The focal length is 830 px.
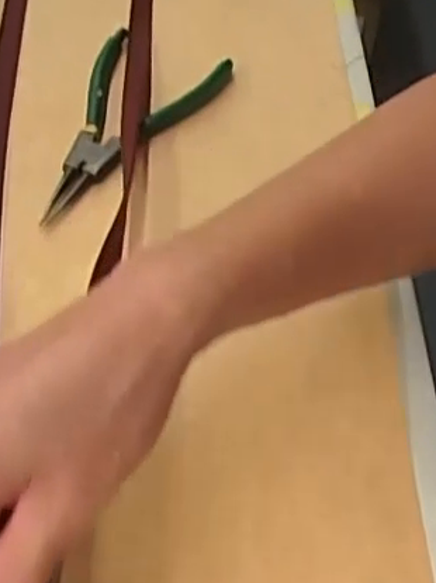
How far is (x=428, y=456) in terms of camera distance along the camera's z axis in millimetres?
381

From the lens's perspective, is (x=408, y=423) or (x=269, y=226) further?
(x=408, y=423)

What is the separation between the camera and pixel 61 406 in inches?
10.35

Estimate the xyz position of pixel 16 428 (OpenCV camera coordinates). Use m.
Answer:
(-0.062, 0.042, 0.260)

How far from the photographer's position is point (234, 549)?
1.194ft

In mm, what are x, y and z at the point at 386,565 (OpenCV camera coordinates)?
(70, 114, 359)

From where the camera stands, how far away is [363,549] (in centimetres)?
36.3

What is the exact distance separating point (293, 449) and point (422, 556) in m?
0.07

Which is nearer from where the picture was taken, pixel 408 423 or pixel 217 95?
pixel 408 423

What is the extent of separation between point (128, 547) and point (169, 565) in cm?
1.9

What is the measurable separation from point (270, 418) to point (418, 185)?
0.13 meters

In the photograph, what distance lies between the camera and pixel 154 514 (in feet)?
1.22

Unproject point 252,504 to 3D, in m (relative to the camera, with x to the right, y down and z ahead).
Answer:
(0.015, 0.093, 0.374)

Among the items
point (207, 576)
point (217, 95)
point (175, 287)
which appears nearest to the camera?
point (175, 287)

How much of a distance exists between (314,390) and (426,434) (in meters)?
0.05

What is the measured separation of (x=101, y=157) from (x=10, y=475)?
260 millimetres

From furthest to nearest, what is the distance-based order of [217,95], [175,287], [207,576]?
[217,95] > [207,576] > [175,287]

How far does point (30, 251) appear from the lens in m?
0.45

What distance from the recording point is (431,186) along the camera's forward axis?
345mm

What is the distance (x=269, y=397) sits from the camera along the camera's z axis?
0.39 m

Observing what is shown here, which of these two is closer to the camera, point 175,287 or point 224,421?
point 175,287

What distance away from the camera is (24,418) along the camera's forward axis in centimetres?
26.1

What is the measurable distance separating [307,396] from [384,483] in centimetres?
5.1
